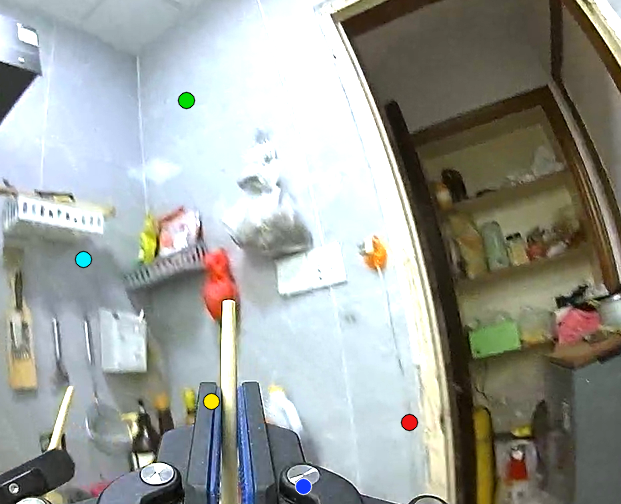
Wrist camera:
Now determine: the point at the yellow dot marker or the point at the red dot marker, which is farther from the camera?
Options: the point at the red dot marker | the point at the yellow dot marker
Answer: the point at the red dot marker
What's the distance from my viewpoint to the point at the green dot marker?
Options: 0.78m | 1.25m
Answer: 1.25m
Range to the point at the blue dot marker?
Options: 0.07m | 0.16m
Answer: 0.07m
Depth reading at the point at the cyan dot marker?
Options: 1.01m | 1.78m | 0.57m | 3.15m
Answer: 1.01m
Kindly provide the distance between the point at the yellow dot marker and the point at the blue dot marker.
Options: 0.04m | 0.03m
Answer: 0.04m
